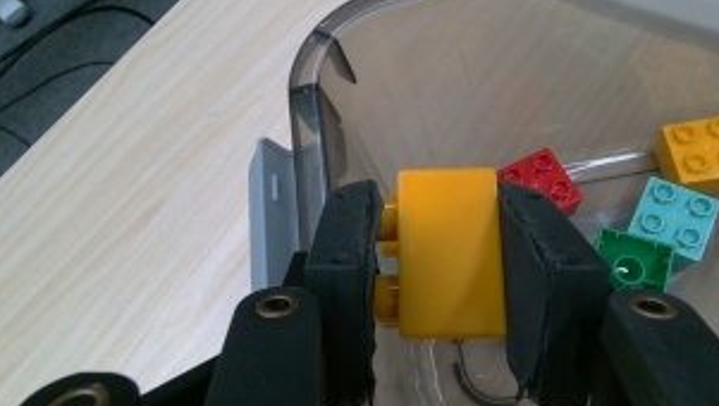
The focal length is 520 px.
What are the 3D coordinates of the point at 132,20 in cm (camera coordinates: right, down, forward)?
(-56.5, -45.8, 132.5)

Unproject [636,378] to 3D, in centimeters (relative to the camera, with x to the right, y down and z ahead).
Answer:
(3.3, 2.1, 5.9)

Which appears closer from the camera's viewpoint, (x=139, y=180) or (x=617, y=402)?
(x=617, y=402)

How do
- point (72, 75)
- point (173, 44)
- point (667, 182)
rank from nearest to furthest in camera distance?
point (667, 182) → point (173, 44) → point (72, 75)

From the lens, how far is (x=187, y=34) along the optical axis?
37.5 centimetres

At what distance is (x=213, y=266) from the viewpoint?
0.970 ft

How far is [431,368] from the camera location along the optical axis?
24.4 cm

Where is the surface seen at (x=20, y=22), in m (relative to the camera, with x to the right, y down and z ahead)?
(-0.882, -0.471, 1.395)

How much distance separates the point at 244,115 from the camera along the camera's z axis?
1.095 feet

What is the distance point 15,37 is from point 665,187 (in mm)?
1609

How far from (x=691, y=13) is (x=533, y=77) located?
62 mm

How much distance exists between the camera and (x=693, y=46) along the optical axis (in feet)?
0.672

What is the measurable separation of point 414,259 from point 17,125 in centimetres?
143.3

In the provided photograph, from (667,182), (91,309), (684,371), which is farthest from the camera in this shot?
(91,309)

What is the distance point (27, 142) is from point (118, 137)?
42.44 inches

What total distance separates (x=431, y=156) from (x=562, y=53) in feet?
0.249

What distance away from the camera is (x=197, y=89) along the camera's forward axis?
351mm

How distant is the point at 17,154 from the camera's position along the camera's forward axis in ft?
4.034

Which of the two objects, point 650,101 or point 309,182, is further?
point 650,101

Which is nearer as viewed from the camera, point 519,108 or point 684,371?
point 684,371

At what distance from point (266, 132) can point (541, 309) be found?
0.268 m

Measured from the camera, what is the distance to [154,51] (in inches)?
14.77

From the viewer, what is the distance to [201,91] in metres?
0.350
